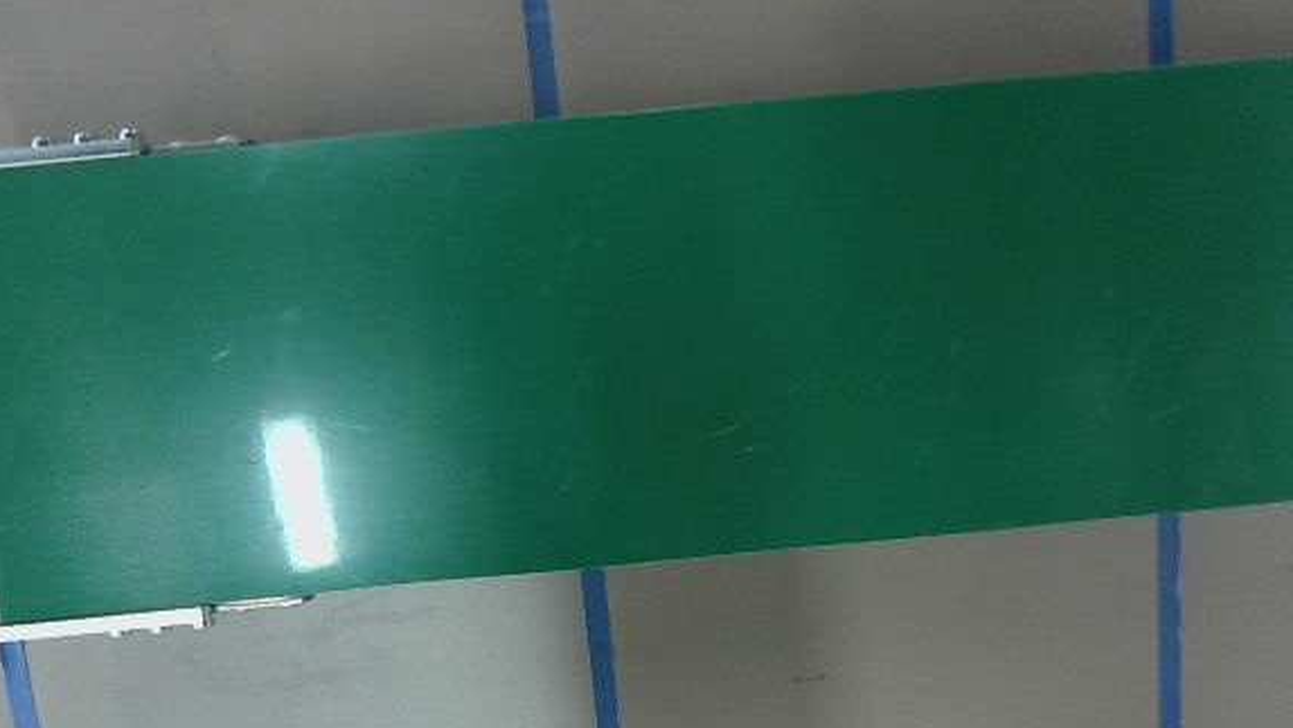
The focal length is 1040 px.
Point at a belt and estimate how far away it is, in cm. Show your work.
Position in the image: (595, 345)
Edges: (594, 119), (646, 562)
Size in the image = sqrt((646 - 594)**2 + (562 - 119)**2) = 446 px
Real size ~ 14.9 cm
Distance from the camera = focal length * real size / size in the image = 1040 * 14.9 / 446 = 34.7 cm
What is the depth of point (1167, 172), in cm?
35.0
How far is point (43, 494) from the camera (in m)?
0.351
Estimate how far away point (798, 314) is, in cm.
35.1
